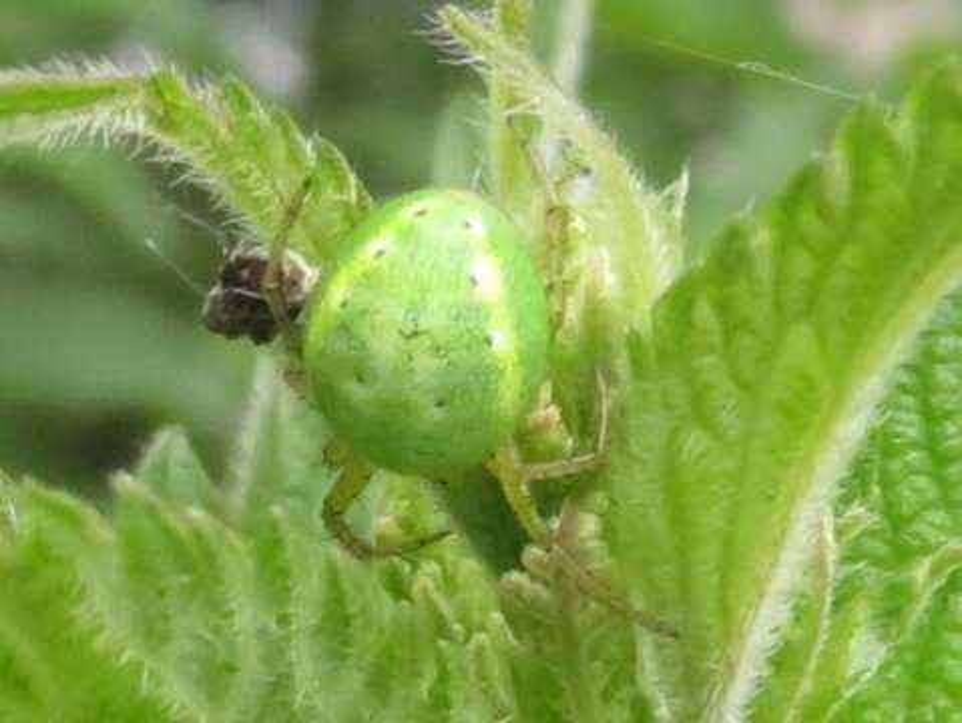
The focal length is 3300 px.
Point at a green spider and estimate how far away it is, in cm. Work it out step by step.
Pixel: (418, 354)
Opposite edges: (286, 221), (671, 631)
Size in the image = √((671 - 286)² + (631 - 221)²) = 562 px
Physical size ≈ 1.2 cm
Distance = focal length × physical size / size in the image = 3300 × 1.2 / 562 = 7.0 cm
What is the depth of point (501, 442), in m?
0.074
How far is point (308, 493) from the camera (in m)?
0.088
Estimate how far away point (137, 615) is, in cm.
6.8
